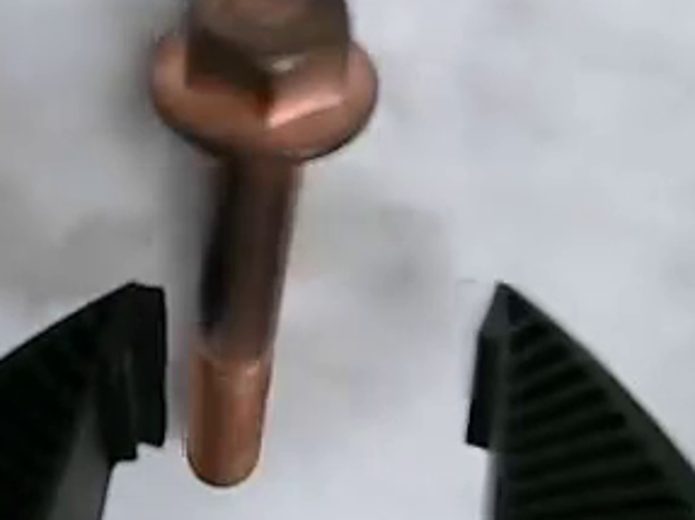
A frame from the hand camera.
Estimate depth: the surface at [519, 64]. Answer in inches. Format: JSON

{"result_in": 4.7}

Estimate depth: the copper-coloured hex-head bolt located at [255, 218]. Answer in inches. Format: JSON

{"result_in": 4.7}

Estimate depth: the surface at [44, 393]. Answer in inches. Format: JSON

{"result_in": 4.4}

